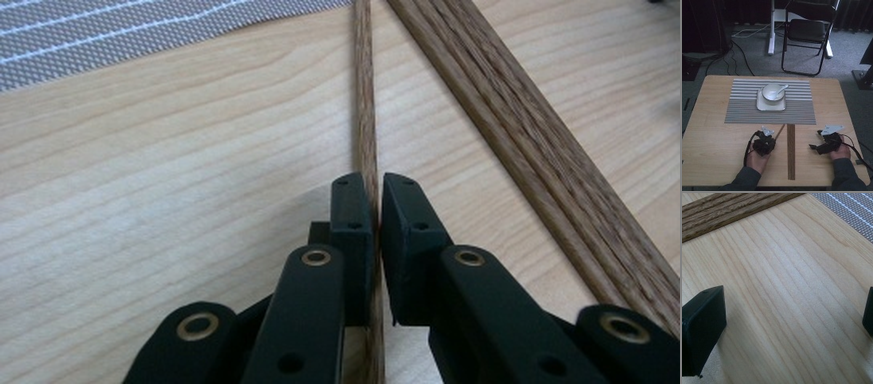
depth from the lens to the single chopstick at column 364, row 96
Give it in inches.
5 inches

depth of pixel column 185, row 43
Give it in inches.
5 inches

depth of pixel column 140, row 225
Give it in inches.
4 inches

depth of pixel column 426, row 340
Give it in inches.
4 inches

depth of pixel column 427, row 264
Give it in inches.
3 inches

